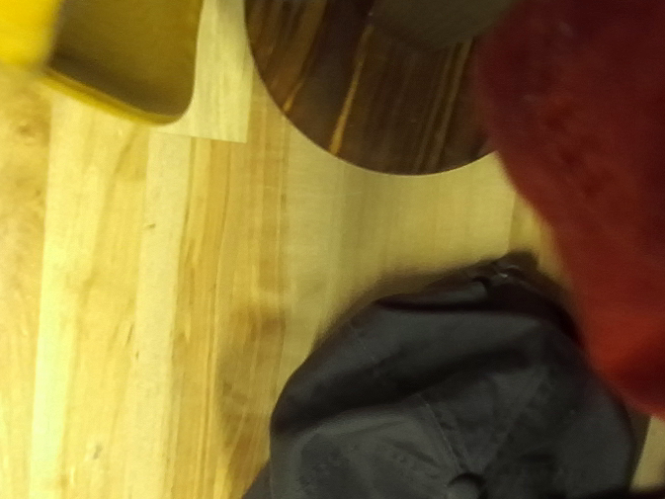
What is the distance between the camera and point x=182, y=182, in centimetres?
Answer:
53.0 centimetres
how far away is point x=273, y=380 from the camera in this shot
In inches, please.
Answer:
21.6 inches
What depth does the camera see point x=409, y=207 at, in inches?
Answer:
21.0 inches
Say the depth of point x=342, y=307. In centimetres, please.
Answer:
54.2 centimetres
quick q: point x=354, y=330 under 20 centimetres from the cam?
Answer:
no
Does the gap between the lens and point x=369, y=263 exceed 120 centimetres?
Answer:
no
